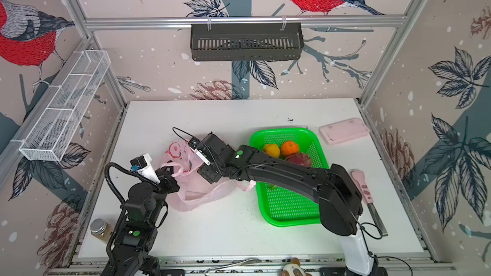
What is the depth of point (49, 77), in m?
0.814
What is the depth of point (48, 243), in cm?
77.3
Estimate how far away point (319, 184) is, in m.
0.513
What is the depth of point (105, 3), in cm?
92.2
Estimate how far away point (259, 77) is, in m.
1.210
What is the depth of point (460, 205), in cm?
73.7
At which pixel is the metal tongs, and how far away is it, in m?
(244, 261), 0.780 m
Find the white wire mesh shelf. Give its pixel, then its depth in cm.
(59, 114), 77.6 cm
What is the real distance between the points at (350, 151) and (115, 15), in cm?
108.8
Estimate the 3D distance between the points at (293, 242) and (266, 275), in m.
0.130
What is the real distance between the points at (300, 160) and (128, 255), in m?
0.629
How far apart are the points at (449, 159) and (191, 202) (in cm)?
80.5
